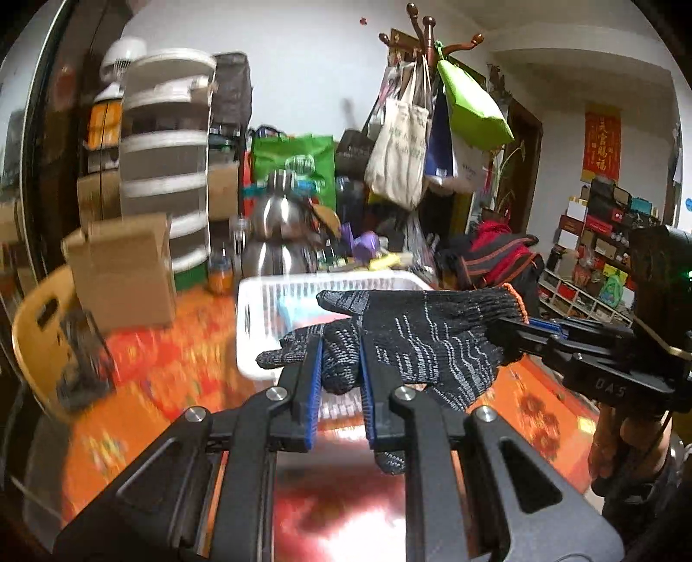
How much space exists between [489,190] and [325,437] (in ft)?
8.24

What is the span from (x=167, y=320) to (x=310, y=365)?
19.21 inches

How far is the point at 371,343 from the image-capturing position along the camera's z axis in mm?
112

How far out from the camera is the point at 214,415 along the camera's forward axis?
2.72 inches

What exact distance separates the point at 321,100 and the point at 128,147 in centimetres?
122.5

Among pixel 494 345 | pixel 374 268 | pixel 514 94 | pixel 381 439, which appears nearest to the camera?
pixel 381 439

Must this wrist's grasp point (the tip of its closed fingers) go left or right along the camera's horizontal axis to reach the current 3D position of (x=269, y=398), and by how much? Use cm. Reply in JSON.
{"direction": "left", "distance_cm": 2.1}

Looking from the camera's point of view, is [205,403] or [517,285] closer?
[205,403]

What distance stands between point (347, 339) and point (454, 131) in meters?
0.92

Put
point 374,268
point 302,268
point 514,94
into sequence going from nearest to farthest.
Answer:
point 302,268 < point 374,268 < point 514,94

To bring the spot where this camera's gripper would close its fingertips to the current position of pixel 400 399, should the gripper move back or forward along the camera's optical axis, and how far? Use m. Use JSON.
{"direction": "back", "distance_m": 0.056}

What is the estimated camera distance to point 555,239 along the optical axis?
7.426 ft

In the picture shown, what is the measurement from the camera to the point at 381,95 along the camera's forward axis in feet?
3.02

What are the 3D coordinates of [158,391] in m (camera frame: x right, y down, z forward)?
(-0.275, 0.182, 0.307)

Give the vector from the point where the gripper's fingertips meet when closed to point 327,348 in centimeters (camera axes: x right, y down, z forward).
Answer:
(-0.5, 0.2, -0.6)

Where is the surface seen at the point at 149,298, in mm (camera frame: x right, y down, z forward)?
(-362, 50, 412)

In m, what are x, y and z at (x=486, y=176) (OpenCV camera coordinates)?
(1.362, -0.888, 2.062)

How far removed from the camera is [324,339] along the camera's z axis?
128 millimetres

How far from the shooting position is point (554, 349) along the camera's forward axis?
0.396 feet

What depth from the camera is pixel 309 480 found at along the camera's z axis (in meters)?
0.23

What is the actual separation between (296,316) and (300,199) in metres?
0.23

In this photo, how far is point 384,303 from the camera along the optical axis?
0.511 ft

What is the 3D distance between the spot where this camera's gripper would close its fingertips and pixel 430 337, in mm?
54

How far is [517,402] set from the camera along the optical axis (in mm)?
343

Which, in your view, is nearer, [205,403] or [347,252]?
[205,403]

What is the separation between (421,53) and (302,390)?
3.956 ft

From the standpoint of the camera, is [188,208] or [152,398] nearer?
[152,398]
